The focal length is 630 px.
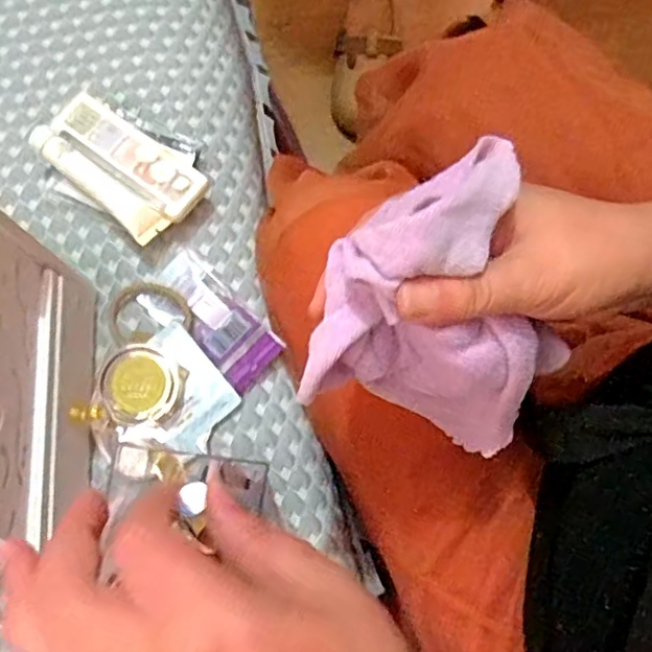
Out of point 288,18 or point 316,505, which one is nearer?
point 316,505

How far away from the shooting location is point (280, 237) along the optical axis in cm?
41.7

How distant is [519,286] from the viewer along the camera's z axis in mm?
245

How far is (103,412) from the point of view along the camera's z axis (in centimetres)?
37.9

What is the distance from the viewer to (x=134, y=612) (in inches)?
7.42

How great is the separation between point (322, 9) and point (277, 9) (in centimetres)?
7.5

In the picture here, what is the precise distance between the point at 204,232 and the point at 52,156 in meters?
0.109

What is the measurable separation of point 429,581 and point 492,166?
0.262 metres

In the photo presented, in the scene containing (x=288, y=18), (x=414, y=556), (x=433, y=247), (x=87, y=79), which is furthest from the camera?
(x=288, y=18)

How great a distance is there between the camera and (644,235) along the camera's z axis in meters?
0.255

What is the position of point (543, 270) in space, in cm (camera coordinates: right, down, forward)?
(8.5, -2.2, 24.7)

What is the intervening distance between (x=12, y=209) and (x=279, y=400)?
235 millimetres

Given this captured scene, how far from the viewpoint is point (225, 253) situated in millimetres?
435

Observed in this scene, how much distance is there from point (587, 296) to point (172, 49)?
1.200ft

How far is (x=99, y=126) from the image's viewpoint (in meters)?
0.433

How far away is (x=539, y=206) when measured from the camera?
26.1 cm

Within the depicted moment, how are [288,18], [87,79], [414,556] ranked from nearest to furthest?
[414,556] → [87,79] → [288,18]

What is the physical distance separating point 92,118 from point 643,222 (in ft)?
1.158

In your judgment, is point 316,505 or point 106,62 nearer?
point 316,505

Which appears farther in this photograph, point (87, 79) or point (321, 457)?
point (87, 79)

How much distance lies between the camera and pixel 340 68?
0.979m

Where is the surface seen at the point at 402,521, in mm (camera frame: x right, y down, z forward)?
(48, 122, 392)

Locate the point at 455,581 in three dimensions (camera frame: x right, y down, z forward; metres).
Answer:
(0.078, 0.154, 0.380)
